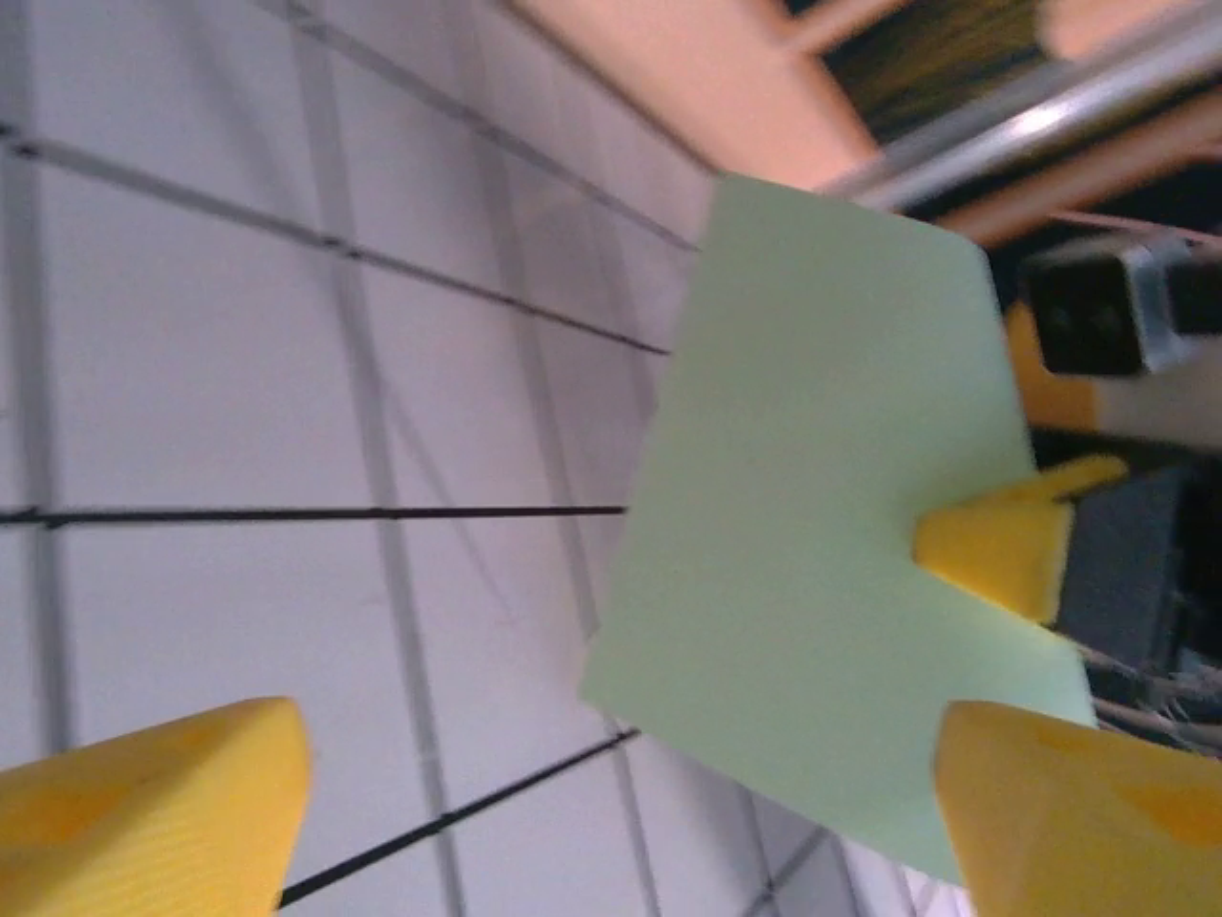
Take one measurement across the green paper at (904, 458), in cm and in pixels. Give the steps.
Actual size ≈ 17.6 cm
Endpoints: (805, 813), (966, 242)
Size in pixels = sqrt((966 - 805)^2 + (813 - 242)^2) = 593 px
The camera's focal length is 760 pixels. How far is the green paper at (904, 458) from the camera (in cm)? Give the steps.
Distance = focal length * actual size / size in pixels = 760 * 17.6 / 593 = 22.6 cm
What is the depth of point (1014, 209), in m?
0.75
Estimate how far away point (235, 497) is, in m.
0.21
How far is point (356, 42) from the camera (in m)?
0.32
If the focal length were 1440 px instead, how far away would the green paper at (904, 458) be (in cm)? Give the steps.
Distance = focal length * actual size / size in pixels = 1440 * 17.6 / 593 = 42.7 cm
